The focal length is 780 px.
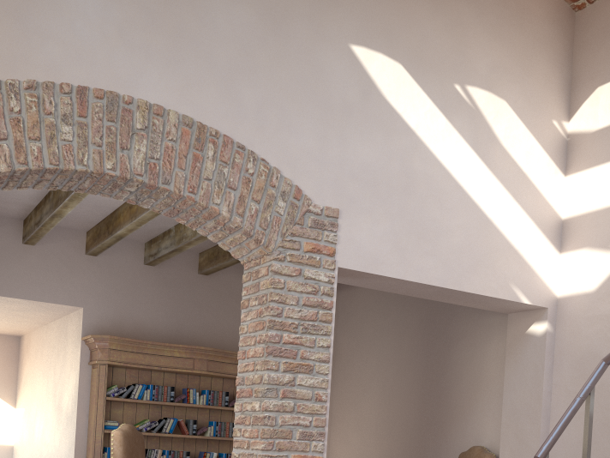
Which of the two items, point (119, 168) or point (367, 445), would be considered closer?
point (119, 168)

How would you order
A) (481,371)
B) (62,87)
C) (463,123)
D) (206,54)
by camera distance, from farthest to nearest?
(481,371) > (463,123) > (206,54) > (62,87)

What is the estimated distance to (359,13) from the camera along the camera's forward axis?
205 inches

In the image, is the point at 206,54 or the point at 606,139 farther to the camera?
the point at 606,139

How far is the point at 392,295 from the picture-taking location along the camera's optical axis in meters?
7.44

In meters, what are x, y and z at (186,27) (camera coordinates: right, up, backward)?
(-0.64, 1.04, -4.59)

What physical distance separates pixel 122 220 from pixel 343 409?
3057 millimetres

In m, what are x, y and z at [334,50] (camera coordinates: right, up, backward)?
(0.17, 1.01, -5.07)

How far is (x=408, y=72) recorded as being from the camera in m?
5.34

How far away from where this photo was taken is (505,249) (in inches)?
218

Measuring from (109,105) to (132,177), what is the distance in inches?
14.5

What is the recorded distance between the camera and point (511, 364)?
5.81m

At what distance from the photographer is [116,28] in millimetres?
4373

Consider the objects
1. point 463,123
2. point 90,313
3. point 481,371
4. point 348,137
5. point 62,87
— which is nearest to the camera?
point 62,87

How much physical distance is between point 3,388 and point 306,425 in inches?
233

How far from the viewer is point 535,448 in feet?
17.8

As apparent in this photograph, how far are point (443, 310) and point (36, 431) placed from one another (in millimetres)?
4436

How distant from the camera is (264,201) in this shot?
4605 mm

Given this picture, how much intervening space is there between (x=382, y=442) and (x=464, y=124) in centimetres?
305

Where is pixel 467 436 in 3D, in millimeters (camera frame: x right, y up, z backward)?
(1327, -1643, -6147)

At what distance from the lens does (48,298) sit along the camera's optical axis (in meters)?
6.72

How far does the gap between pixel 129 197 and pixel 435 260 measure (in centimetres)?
198

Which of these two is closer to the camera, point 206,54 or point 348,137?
point 206,54
